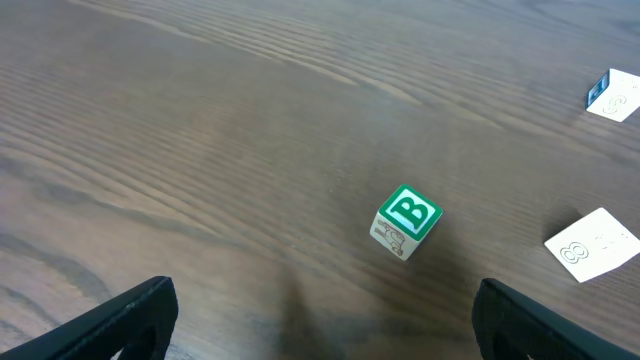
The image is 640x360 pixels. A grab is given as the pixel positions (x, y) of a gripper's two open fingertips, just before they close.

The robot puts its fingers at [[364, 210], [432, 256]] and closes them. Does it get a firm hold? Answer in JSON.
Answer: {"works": true}

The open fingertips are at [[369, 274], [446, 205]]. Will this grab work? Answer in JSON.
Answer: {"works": true}

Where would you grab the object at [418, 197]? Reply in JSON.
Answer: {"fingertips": [[368, 204], [435, 253]]}

